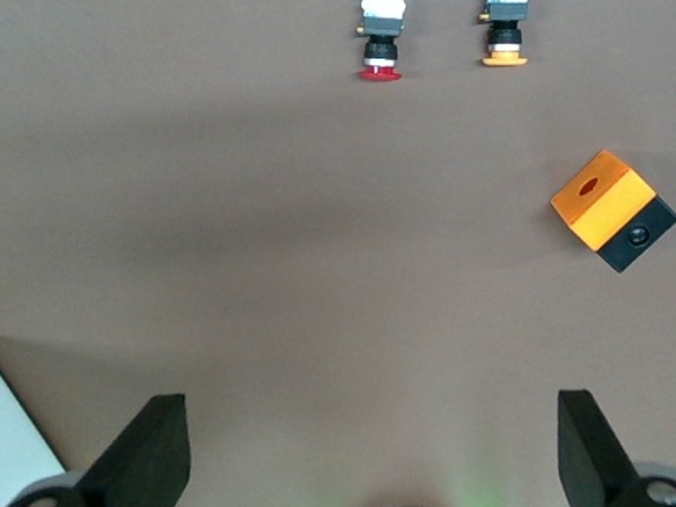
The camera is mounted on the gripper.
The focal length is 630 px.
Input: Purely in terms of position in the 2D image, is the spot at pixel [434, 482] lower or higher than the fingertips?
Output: In the 2D image, the spot at pixel [434, 482] appears lower than the fingertips.
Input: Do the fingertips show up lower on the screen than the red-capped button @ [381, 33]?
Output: Yes.
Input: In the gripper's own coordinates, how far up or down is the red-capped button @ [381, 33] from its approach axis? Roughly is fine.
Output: Move 5 in up.
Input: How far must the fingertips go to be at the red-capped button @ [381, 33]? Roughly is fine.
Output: 16 in from the fingertips.
